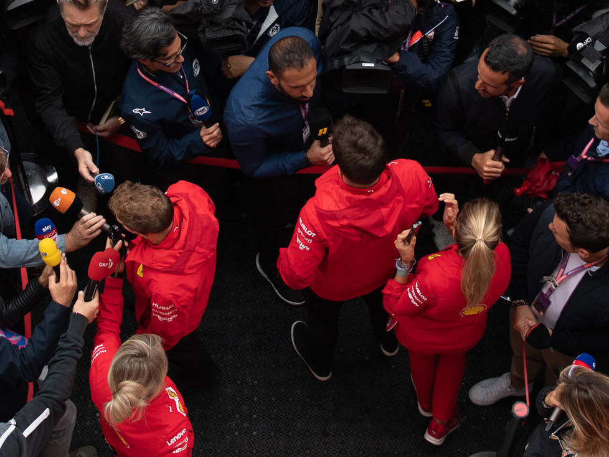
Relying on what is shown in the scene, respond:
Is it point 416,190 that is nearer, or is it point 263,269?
point 416,190

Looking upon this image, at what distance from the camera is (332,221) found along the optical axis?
2.50 m

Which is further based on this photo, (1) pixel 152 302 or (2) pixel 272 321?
(2) pixel 272 321

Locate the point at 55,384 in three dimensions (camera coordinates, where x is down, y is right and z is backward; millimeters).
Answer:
(684, -1094, -2369)

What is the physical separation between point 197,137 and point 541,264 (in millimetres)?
2150

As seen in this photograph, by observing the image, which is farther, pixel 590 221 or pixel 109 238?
pixel 109 238

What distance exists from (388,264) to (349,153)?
0.78 m

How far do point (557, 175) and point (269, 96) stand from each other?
1944 millimetres

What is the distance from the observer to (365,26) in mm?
3107

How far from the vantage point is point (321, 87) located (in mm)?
3438

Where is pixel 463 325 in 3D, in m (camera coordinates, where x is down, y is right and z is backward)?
(0.50, 0.82, -2.79)

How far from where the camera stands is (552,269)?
2.82 meters

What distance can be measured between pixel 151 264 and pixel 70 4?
1.66 meters

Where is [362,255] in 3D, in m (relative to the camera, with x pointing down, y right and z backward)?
(0.14, 0.30, -2.75)

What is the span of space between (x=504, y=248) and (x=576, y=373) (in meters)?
0.68

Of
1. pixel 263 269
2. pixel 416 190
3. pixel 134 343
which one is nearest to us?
pixel 134 343

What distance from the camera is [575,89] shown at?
10.6ft

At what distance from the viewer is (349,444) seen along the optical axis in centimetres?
337

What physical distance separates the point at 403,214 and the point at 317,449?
63.8 inches

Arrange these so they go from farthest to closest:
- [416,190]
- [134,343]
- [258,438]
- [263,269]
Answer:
1. [263,269]
2. [258,438]
3. [416,190]
4. [134,343]

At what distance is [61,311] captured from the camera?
253 cm

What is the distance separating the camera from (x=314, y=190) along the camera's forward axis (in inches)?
176

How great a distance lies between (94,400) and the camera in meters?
2.49
